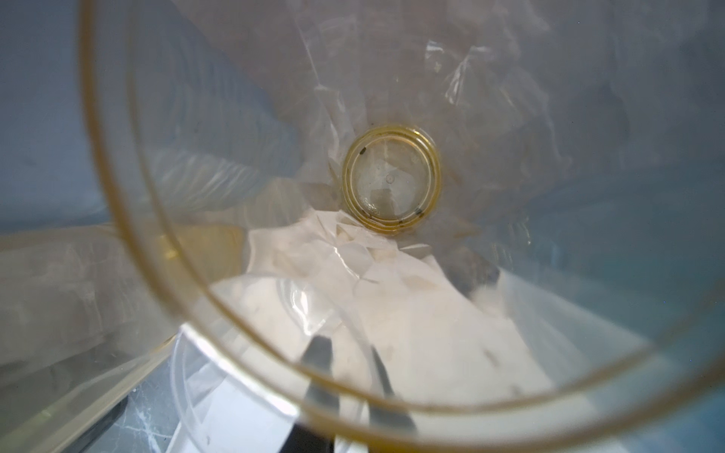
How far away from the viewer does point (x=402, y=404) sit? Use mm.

About 170 millimetres.

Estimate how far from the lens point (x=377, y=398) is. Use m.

About 0.071 metres.

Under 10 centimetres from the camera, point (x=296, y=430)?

Yes.

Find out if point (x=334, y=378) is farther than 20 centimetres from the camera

No.

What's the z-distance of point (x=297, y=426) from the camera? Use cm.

Roughly 6.5 centimetres from the viewpoint.

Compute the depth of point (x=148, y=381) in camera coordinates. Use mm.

Roughly 190 millimetres from the viewpoint.

